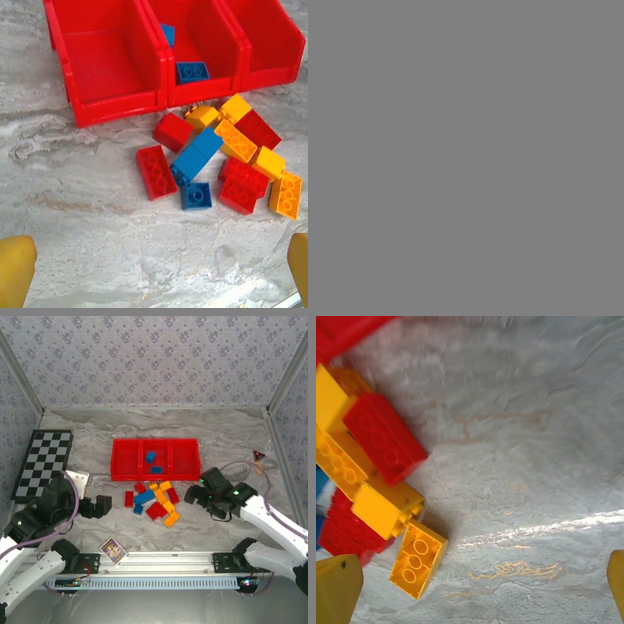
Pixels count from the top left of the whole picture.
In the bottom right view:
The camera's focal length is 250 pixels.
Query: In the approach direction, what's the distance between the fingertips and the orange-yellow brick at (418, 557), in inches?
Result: 3.2
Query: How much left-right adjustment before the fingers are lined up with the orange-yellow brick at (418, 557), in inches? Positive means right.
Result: -2.0
